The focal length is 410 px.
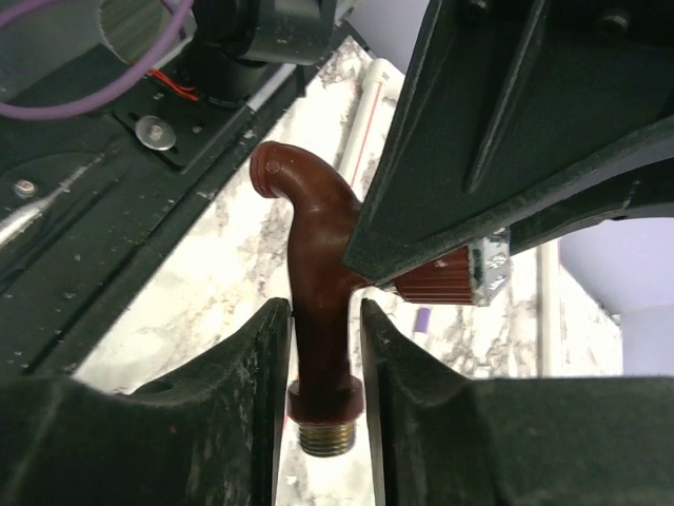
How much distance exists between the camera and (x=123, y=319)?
286mm

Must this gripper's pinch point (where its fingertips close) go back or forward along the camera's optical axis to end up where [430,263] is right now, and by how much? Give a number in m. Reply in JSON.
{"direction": "back", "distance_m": 0.036}

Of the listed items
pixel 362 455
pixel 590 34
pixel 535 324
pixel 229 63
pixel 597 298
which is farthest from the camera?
pixel 597 298

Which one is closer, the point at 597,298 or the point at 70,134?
the point at 70,134

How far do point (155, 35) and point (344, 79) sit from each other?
0.722ft

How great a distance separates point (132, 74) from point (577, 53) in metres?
0.240

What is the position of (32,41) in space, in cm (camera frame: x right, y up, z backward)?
(-22.7, 15.8, -30.1)

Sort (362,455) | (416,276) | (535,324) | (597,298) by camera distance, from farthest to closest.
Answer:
(597,298) > (535,324) > (362,455) > (416,276)

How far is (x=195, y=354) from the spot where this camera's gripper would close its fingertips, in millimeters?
195

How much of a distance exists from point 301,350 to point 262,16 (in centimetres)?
23.5

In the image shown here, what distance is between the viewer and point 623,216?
139mm

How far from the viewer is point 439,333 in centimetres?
46.7

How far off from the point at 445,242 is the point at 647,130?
47mm

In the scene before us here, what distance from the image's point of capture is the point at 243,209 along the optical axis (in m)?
0.368

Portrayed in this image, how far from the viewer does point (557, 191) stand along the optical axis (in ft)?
0.297

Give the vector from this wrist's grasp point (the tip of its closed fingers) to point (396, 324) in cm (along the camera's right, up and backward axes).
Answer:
(6.5, -5.2, -28.3)

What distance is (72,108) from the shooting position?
0.777 ft

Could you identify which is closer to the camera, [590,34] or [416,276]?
[590,34]

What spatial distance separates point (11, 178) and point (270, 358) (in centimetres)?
27.4

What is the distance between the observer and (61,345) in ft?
0.857

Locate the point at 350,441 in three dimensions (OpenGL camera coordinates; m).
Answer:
(0.003, -0.061, -0.136)

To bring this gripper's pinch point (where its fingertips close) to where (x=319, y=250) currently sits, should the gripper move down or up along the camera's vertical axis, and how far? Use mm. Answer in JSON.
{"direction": "up", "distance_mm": 21}

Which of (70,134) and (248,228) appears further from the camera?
(248,228)

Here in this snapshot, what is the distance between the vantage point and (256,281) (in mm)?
353

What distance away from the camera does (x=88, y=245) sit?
0.287 metres

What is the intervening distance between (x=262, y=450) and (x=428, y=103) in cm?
9.2

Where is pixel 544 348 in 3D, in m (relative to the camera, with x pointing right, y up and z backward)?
(0.285, -0.129, -0.571)
